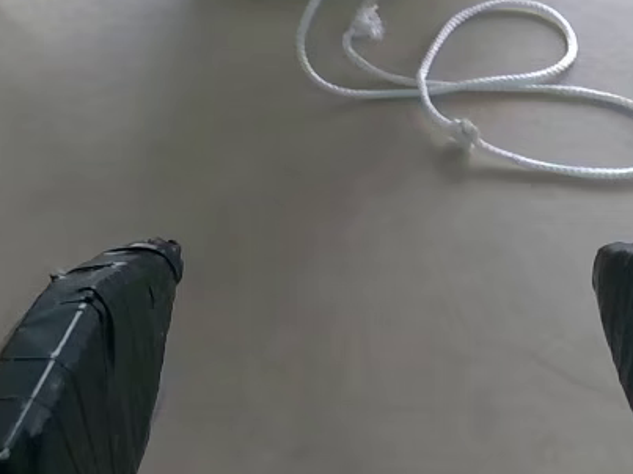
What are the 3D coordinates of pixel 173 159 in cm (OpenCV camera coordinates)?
(-4.2, -2.3, 18.4)

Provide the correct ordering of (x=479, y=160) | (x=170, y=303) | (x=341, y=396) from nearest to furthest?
(x=170, y=303)
(x=341, y=396)
(x=479, y=160)

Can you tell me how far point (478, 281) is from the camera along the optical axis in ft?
0.519

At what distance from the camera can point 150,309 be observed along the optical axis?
0.289ft

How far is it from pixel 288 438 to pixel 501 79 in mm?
131

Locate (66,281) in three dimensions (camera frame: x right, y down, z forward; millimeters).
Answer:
(-30, 5, 76)

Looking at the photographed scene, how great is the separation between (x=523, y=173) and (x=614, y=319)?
91 mm

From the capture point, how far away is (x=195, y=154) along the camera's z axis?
184 millimetres

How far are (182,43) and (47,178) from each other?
68mm

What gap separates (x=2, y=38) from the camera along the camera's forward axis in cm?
21.8

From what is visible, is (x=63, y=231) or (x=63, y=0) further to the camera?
(x=63, y=0)

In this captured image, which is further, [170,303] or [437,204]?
[437,204]

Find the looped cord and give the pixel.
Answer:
[519,107]

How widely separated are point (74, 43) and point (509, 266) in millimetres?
164

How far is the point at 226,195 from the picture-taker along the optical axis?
17.5cm

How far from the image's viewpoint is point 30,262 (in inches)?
6.53

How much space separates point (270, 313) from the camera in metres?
0.154

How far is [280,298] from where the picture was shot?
15.6 cm
